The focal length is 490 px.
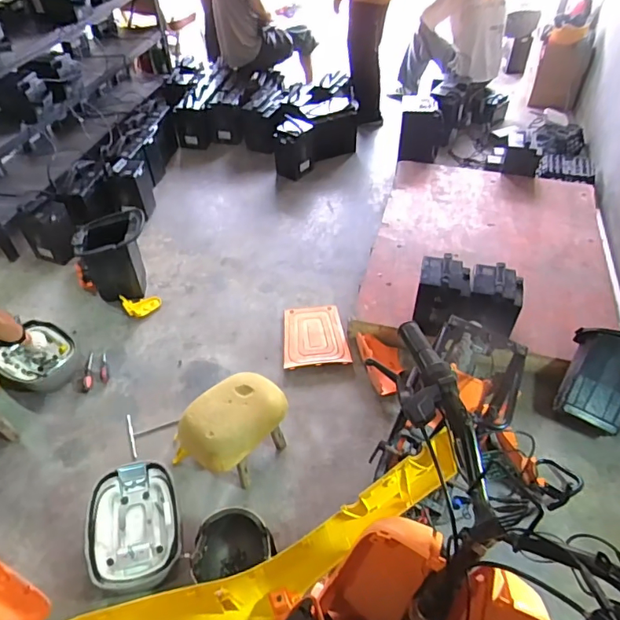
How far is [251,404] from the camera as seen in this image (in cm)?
154.2

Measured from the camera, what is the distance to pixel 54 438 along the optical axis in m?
1.74

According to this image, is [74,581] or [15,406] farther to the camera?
[15,406]

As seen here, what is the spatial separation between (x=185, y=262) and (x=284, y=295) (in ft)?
1.91

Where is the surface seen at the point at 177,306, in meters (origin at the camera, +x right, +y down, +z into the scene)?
(-0.609, -0.014, 2.245)

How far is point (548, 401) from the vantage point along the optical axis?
187.3cm

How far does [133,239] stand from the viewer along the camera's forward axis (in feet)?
6.91

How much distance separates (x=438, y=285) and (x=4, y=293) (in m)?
1.97

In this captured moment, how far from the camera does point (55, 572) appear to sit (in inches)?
56.71

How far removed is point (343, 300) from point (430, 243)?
560 mm

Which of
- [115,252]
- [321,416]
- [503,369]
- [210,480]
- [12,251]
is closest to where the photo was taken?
[503,369]

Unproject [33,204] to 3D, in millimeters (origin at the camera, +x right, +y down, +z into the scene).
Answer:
(-1316, -500, 2332)

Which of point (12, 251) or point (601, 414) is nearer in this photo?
point (601, 414)

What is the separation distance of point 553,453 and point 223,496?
3.917 ft

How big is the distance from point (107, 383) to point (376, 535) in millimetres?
1557

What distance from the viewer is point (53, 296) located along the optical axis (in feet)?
7.44

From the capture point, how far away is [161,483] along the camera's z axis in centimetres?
153.6

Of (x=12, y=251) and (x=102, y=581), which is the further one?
(x=12, y=251)

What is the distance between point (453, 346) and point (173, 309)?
50.14 inches

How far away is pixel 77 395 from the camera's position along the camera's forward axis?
74.27 inches

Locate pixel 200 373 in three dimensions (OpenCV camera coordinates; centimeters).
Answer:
(-44.7, 26.1, 198.3)

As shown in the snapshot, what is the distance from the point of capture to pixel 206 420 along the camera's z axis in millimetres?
1466

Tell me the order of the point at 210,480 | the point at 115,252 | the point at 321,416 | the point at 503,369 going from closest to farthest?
1. the point at 503,369
2. the point at 210,480
3. the point at 321,416
4. the point at 115,252
